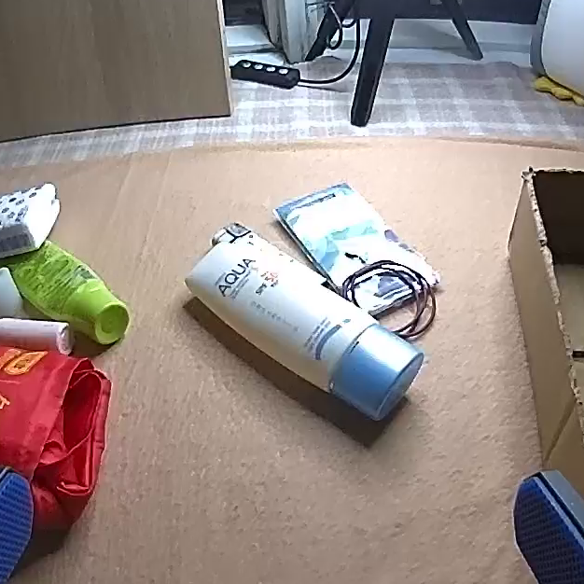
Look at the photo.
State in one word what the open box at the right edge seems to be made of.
Cardboard
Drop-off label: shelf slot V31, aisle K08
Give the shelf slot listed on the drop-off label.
The shelf slot is V31.
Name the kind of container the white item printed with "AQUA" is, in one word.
Tube
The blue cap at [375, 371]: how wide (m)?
0.035
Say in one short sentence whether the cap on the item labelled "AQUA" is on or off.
The cap is on.
